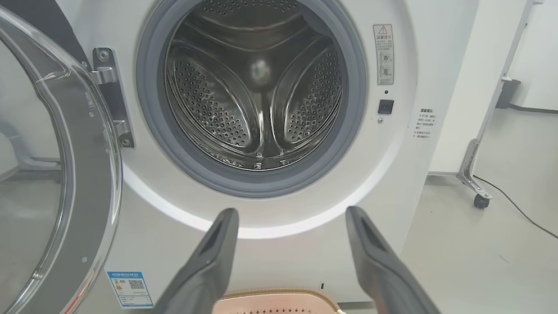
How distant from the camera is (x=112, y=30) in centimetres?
32.3

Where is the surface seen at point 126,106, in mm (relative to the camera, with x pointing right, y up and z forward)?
(-198, 66, 364)

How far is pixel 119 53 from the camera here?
338mm

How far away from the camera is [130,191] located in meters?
0.405

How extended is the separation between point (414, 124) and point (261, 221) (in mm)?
282

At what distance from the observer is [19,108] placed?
239mm

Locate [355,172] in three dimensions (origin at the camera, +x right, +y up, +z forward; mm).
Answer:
(118, -25, 424)

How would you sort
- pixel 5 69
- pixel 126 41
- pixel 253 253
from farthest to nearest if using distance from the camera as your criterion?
pixel 253 253 > pixel 126 41 > pixel 5 69

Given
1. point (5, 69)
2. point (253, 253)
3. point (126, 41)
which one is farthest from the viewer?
point (253, 253)

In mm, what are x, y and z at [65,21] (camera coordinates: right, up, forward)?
(-222, 142, 288)

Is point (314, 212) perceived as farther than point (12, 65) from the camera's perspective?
Yes

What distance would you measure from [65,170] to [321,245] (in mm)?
383

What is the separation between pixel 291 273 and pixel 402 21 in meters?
0.442

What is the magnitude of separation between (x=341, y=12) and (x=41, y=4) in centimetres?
30.6

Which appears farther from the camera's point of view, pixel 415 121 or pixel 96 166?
pixel 415 121

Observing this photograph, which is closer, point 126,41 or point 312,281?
point 126,41

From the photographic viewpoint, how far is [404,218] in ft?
1.539

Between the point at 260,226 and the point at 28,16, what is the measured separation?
15.09 inches

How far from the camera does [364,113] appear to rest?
394 mm

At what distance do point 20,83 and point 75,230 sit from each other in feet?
0.481

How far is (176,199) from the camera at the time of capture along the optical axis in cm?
43.5

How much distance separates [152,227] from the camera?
1.427 ft

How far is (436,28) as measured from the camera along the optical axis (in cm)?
33.5
